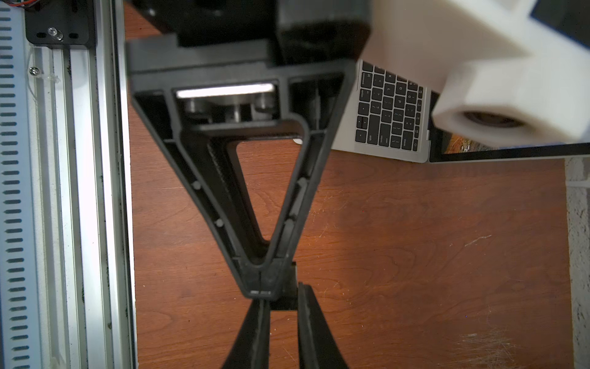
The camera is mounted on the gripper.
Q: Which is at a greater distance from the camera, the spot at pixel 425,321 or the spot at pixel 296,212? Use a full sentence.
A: For the spot at pixel 425,321 versus the spot at pixel 296,212, the deeper object is the spot at pixel 425,321.
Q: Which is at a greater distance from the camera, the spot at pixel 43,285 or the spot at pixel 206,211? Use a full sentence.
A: For the spot at pixel 43,285 versus the spot at pixel 206,211, the deeper object is the spot at pixel 43,285.
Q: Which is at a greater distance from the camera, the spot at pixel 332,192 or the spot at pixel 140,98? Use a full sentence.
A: For the spot at pixel 332,192 versus the spot at pixel 140,98, the deeper object is the spot at pixel 332,192.
